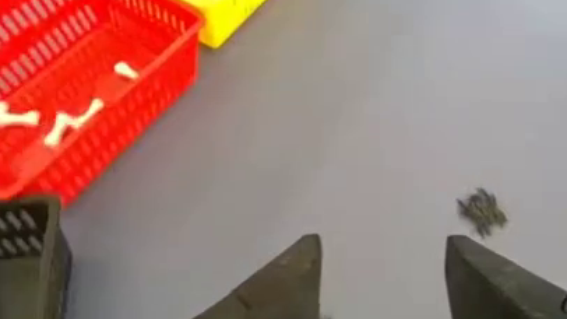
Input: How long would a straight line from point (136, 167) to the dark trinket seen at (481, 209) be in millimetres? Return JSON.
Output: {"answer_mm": 225}
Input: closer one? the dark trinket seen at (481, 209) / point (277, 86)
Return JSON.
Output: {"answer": "dark trinket seen at (481, 209)"}
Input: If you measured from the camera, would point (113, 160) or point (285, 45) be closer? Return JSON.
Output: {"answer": "point (113, 160)"}
